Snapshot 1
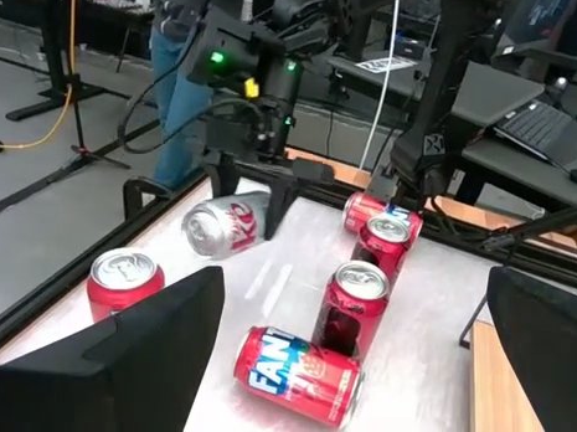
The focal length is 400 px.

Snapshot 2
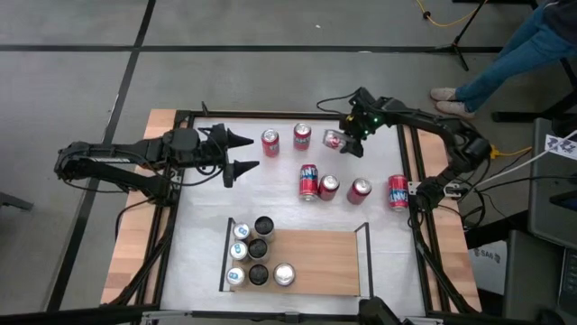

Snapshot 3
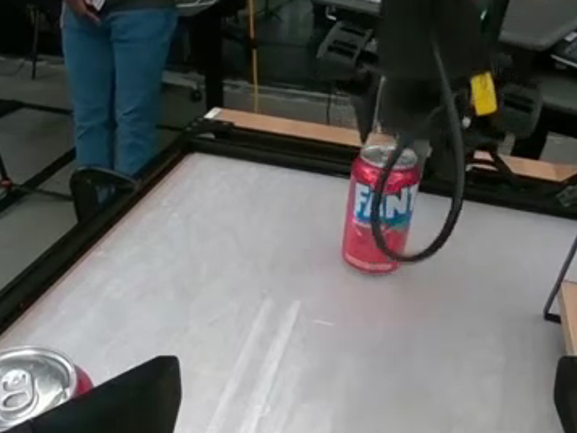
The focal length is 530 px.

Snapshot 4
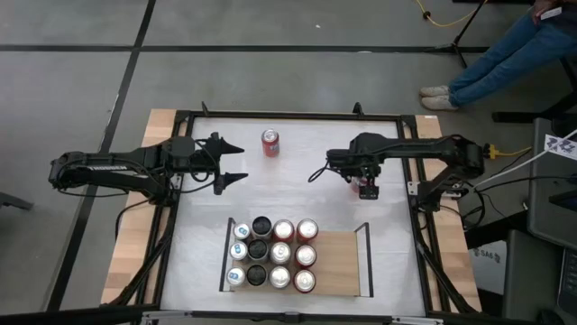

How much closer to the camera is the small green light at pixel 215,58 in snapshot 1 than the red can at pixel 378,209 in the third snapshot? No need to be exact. 8 cm
